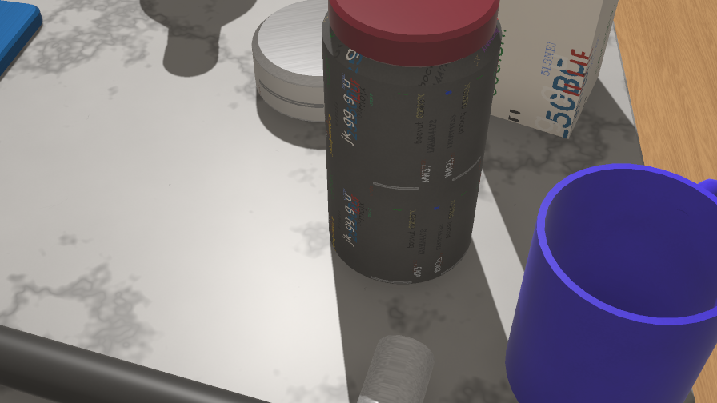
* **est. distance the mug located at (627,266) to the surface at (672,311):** 2.7 cm.
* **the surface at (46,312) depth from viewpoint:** 40.9 cm.
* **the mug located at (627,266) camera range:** 38.5 cm.
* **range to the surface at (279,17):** 51.5 cm.
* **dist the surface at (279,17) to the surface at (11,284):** 21.9 cm.
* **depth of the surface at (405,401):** 34.9 cm.
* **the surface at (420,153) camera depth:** 34.8 cm.
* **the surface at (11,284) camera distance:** 42.0 cm.
